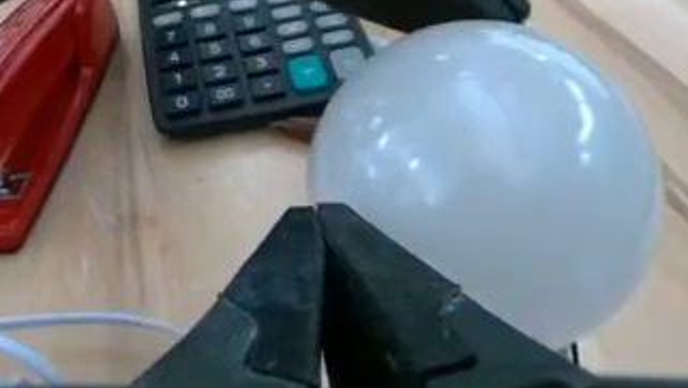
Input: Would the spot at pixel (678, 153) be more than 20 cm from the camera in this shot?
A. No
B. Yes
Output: B. Yes
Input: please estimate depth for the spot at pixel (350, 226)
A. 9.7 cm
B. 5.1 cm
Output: A. 9.7 cm
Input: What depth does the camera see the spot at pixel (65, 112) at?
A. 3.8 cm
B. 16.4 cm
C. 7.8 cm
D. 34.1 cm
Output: D. 34.1 cm
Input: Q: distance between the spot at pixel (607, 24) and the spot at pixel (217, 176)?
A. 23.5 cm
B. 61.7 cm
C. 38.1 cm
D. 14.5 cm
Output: A. 23.5 cm
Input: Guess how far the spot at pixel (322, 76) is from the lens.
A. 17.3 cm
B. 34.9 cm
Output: B. 34.9 cm
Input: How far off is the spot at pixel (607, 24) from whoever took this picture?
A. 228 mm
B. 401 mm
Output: B. 401 mm
